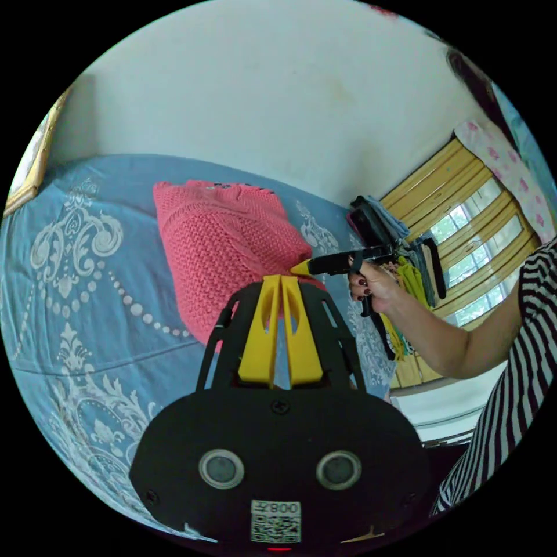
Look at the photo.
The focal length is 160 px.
(1) Does the surface at (253,157) sit beyond the 100 cm mark from the camera? (Y/N)
Solution: N.
(2) What is the direct line distance between the surface at (397,223) and the surface at (253,157) (cm)?
Solution: 105.5 cm.
(3) Now find how far the surface at (175,412) is from the surface at (265,138). (Unit: cm)
Solution: 86.0 cm.
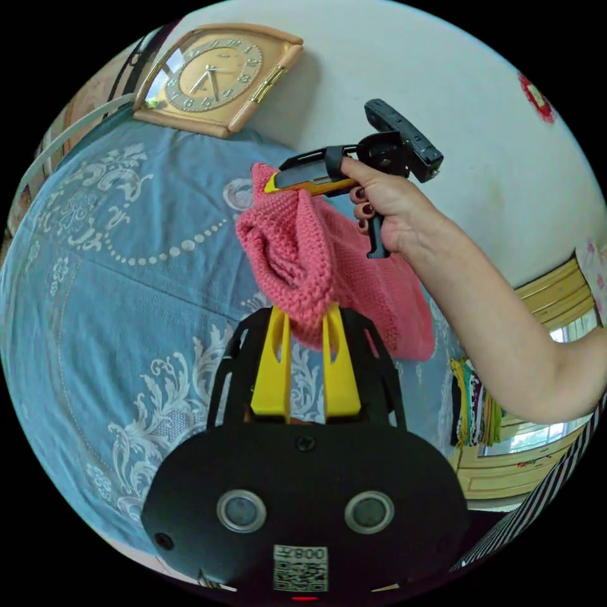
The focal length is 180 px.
(4) Does the surface at (434,417) sit beyond the 28 cm mark from the camera? (Y/N)
Solution: Y.
(5) What is the direct line distance between the surface at (434,417) and the surface at (188,407) (cm)?
Solution: 77.8 cm.
(6) Now find how far the surface at (413,300) is from the surface at (407,282). (Unit: cm)
Solution: 6.0 cm.
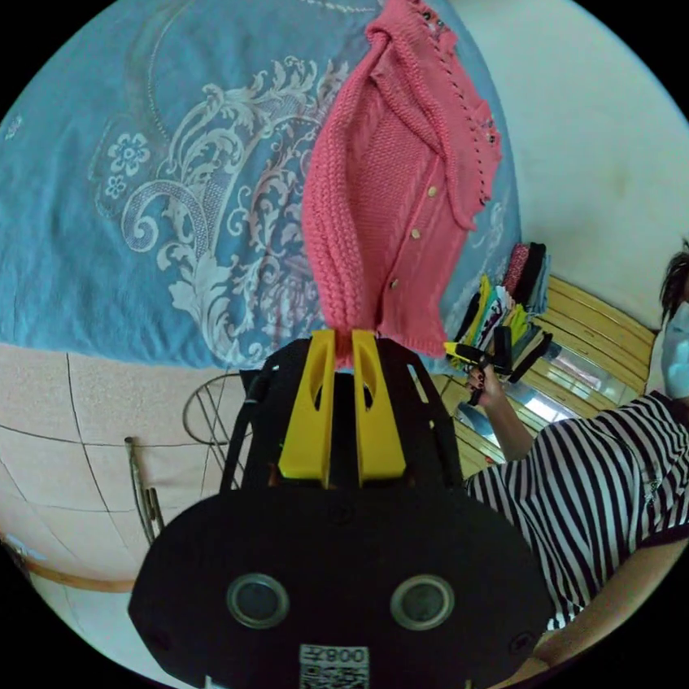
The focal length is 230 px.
(7) Does the surface at (356,525) sit beyond the 1.9 cm mark from the camera? (Y/N)
Solution: Y.
(8) What is the direct line distance between the surface at (165,234) and the surface at (176,209) (cm)?
Solution: 2.7 cm.
(9) Now find how far the surface at (146,257) is from the surface at (420,482). (Unit: cm)
Solution: 27.2 cm.
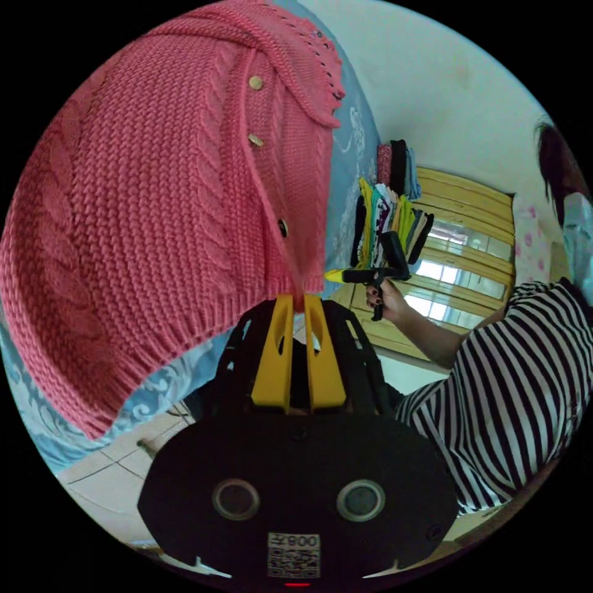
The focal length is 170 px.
(10) Does the surface at (269,401) sit beyond the 10 cm mark from the camera? (Y/N)
Solution: N.
(11) What is the direct line distance between the surface at (351,373) and the surface at (354,424) (cm)?
Solution: 2.6 cm.
(12) Now find how far the surface at (331,409) is from the surface at (326,400). (Unit: cm)
Solution: 0.4 cm.
